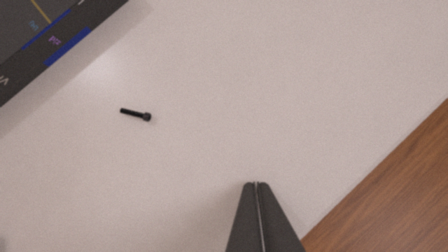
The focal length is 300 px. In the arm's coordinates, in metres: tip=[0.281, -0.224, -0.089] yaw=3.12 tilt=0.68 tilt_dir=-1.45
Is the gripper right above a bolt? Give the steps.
Bolt: at (136, 114)
Where the gripper would land if lowered straight down: (255, 185)
Offset right in the picture ≈ -0.058 m
Offset up in the picture ≈ 0.035 m
Picture right, in the arm's axes = (cos(yaw), sin(yaw)) = (cos(3.12), sin(3.12)) = (-1.000, 0.022)
Picture up, in the arm's axes = (-sin(yaw), cos(yaw)) = (-0.022, -1.000)
Move = offset right * picture right + offset up * picture up = -0.058 * (-1.000, 0.022) + 0.035 * (-0.022, -1.000) = (0.057, -0.036) m
Target = tip + move = (0.281, -0.224) + (0.057, -0.036) = (0.338, -0.260) m
Length of the move = sqrt(0.057^2 + (-0.036)^2) = 0.067 m
Lined up (within 0.02 m)? 0.067 >= 0.02, so no
